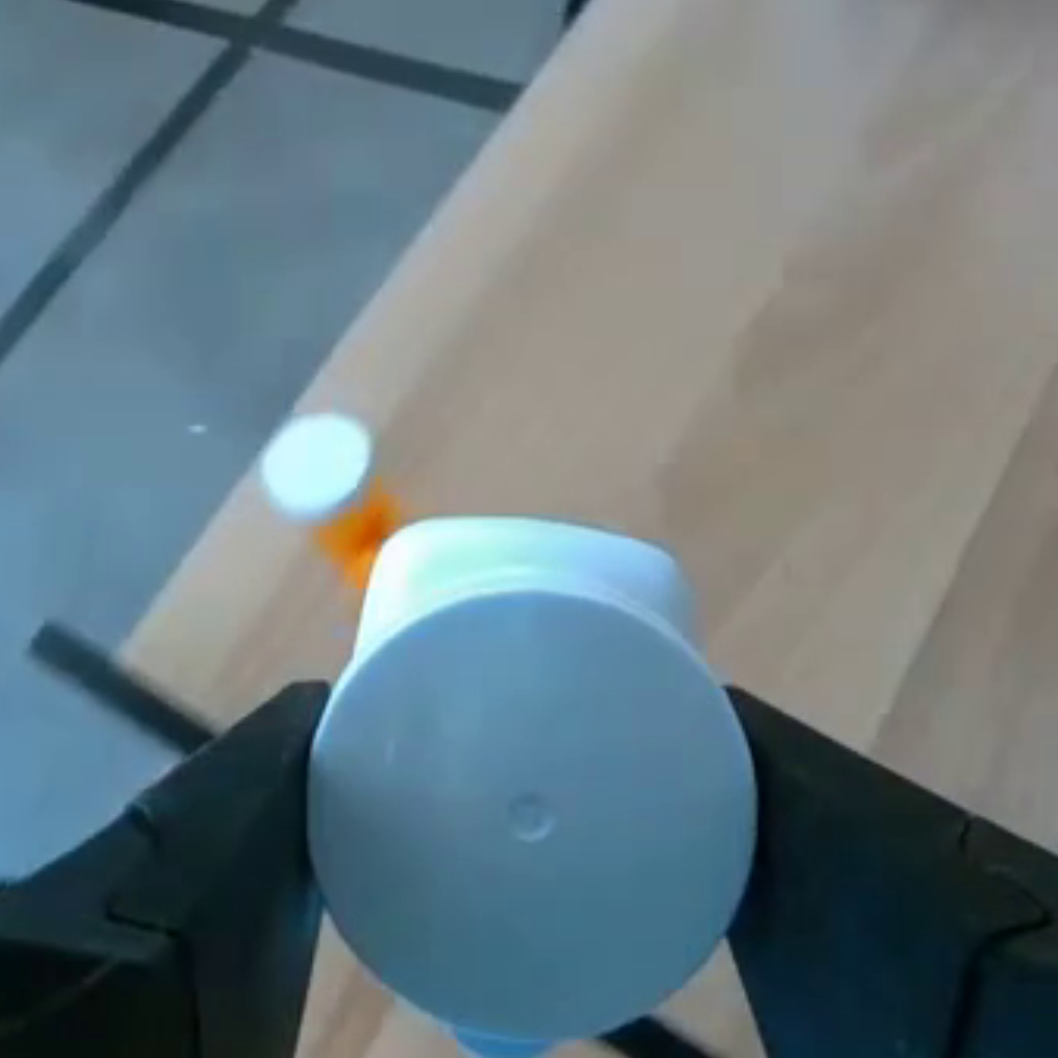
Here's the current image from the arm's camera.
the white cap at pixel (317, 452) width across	2.6 cm
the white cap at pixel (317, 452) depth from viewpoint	24.2 cm
